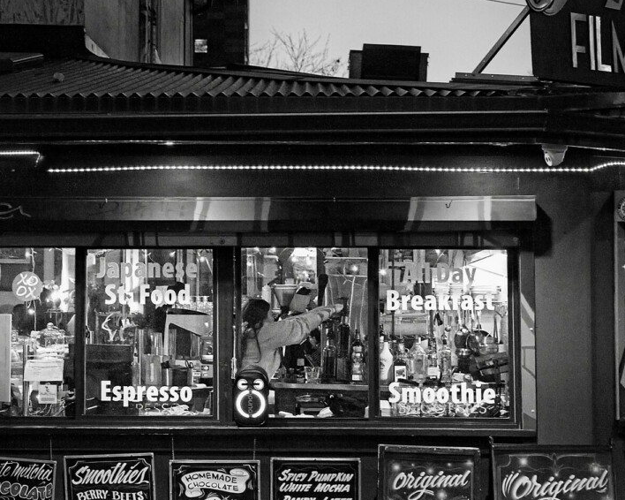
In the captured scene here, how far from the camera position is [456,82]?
773 centimetres

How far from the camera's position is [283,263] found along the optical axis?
23.5ft

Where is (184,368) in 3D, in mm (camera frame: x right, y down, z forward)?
(-908, 845, 7103)

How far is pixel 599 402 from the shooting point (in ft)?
22.7

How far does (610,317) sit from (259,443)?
258 cm

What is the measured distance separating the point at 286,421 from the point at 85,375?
146 cm

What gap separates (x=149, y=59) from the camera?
1248 cm

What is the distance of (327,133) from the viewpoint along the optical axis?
21.6ft

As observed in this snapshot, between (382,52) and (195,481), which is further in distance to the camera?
(382,52)

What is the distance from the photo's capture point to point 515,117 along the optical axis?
641cm

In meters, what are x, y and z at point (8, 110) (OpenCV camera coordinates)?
(-1.98, -0.90, 6.48)

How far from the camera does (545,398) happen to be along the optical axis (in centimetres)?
691

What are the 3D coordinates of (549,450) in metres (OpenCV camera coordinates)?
(1.51, 1.28, 6.42)

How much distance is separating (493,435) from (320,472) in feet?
3.96

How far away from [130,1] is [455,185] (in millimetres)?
5832

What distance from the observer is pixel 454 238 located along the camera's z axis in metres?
7.03

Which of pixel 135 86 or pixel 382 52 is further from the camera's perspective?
pixel 382 52

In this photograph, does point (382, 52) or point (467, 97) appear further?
point (382, 52)

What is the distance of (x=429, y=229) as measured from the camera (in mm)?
6940

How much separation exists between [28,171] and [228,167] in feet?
4.59

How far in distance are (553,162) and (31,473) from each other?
4.13 metres
